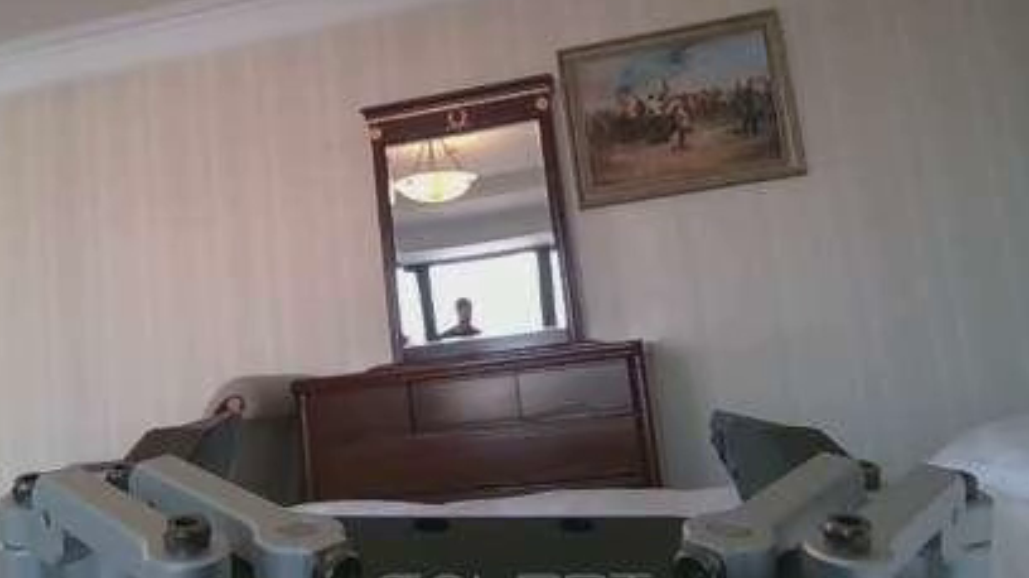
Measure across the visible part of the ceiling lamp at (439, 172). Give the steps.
Physical span ≈ 22.1 cm
Endpoints: (412, 200), (455, 157)
Span in pixels = √((455 − 412)² + (200 − 157)²) = 61 px
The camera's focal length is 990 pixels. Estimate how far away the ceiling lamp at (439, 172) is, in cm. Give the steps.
Distance from the camera = focal length × physical span ÷ span in pixels = 990 × 22.1 ÷ 61 = 358.7 cm
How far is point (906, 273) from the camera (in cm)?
318.9
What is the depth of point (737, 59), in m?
3.432
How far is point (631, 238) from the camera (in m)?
3.440
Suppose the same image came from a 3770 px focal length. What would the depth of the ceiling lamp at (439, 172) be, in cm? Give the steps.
Distance from the camera = focal length × physical span ÷ span in pixels = 3770 × 22.1 ÷ 61 = 1365.9 cm
